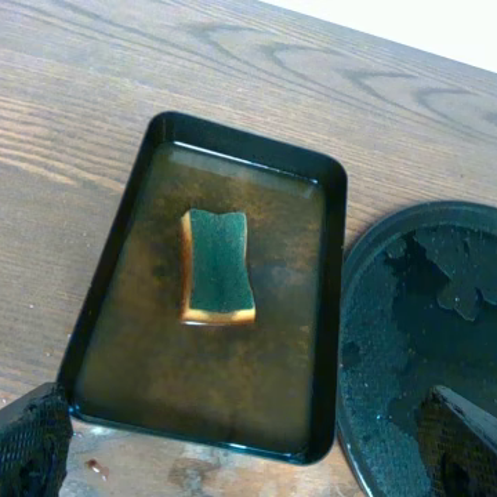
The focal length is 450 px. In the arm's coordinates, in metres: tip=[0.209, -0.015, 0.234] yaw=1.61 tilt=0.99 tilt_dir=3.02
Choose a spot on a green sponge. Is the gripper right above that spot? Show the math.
Green sponge: at (218, 296)
Spot straight below the gripper: (153, 472)
Gap right in the picture ≈ 0.034 m
Gap up in the picture ≈ 0.119 m
Picture right, in the arm's axes = (cos(yaw), sin(yaw)) = (cos(1.61), sin(1.61)) = (-0.039, 0.999)
Picture up, in the arm's axes = (-sin(yaw), cos(yaw)) = (-0.999, -0.039)
Move = gap right × picture right + gap up × picture up = 0.034 × (-0.039, 0.999) + 0.119 × (-0.999, -0.039) = (-0.120, 0.029) m
Goal = tip + move = (0.209, -0.015) + (-0.120, 0.029) = (0.089, 0.014) m
Distance to move = √((-0.120)² + 0.029²) = 0.123 m
Lined up (within 0.02 m)? 0.123 ≥ 0.02, so no
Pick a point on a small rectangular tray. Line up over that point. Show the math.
Small rectangular tray: at (228, 387)
Spot straight below the gripper: (153, 472)
Gap right in the picture ≈ 0.049 m
Gap up in the picture ≈ 0.059 m
Picture right, in the arm's axes = (cos(yaw), sin(yaw)) = (cos(1.61), sin(1.61)) = (-0.039, 0.999)
Picture up, in the arm's axes = (-sin(yaw), cos(yaw)) = (-0.999, -0.039)
Move = gap right × picture right + gap up × picture up = 0.049 × (-0.039, 0.999) + 0.059 × (-0.999, -0.039) = (-0.061, 0.047) m
Goal = tip + move = (0.209, -0.015) + (-0.061, 0.047) = (0.148, 0.032) m
Distance to move = √((-0.061)² + 0.047²) = 0.077 m
Already lined up (within 0.02 m)? 0.077 ≥ 0.02, so no
